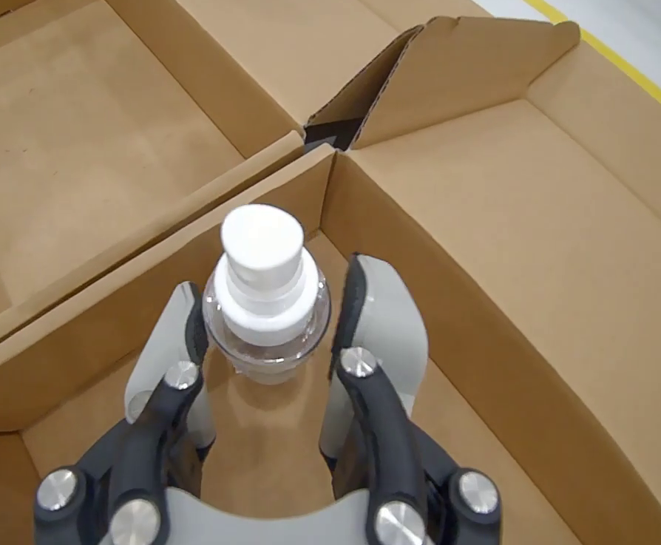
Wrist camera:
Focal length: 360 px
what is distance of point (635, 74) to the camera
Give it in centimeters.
around 135.6 centimeters
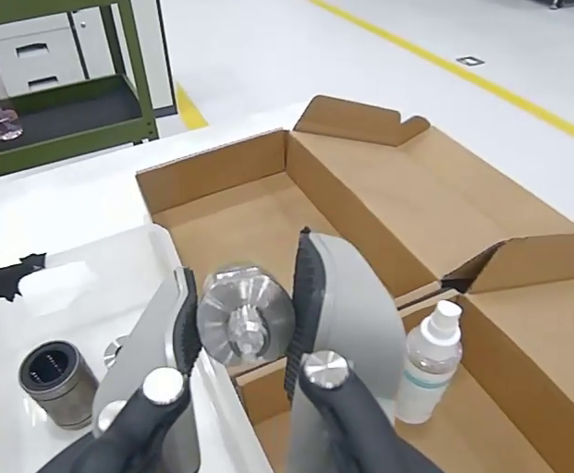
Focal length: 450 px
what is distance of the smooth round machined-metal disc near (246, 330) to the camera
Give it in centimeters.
around 10.5 centimeters
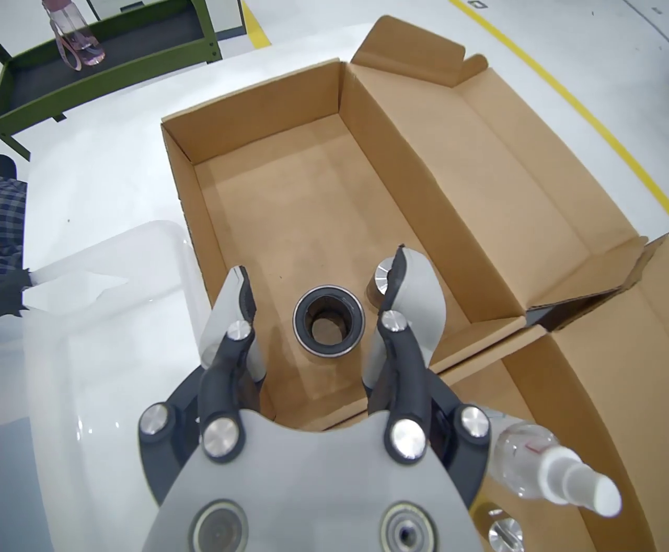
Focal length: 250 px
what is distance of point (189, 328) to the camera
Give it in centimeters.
around 25.0 centimeters
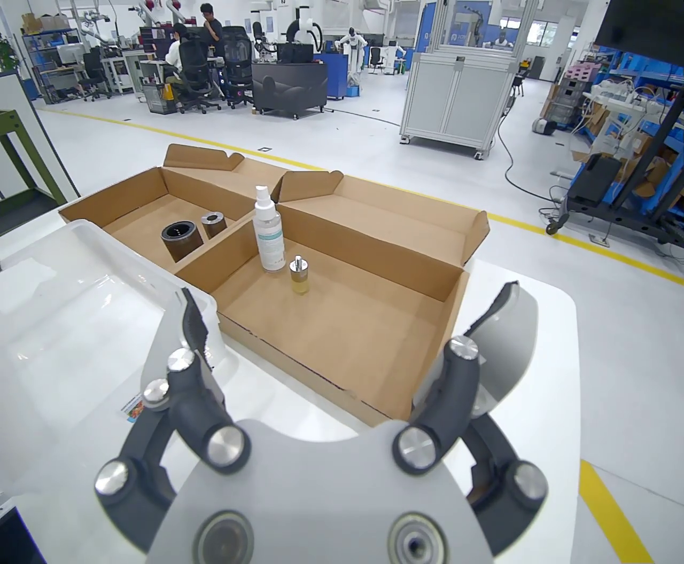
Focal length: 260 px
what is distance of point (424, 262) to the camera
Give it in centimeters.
around 36.5 centimeters
